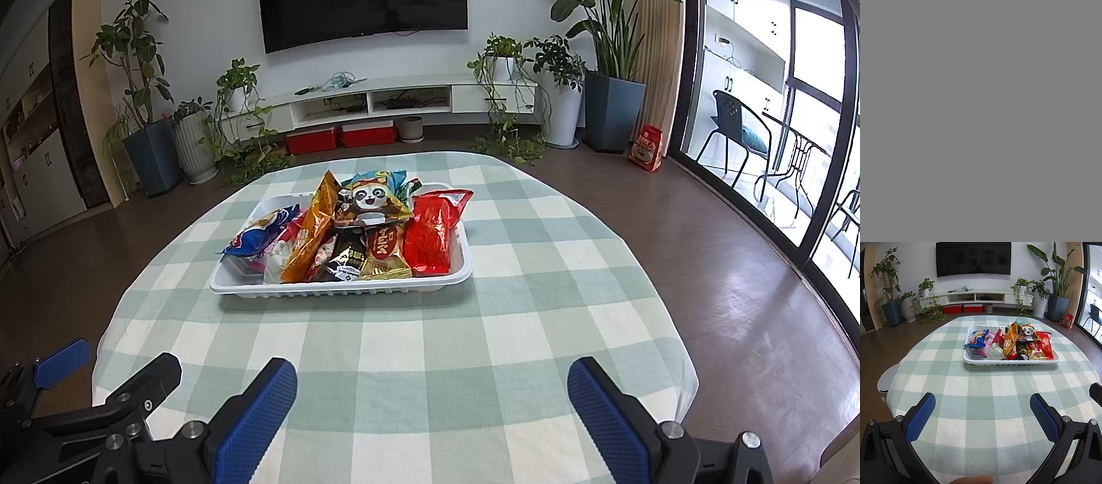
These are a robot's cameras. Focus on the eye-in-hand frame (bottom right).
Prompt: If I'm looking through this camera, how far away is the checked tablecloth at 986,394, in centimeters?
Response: 26.3 cm

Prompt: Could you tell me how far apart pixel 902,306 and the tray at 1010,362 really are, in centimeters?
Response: 268.6 cm

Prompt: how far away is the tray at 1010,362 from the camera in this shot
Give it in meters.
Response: 0.296 m

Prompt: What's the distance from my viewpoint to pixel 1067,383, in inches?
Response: 10.8 in

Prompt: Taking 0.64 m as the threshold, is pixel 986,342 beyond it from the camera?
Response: nope

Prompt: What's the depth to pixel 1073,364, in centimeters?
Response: 33.5 cm

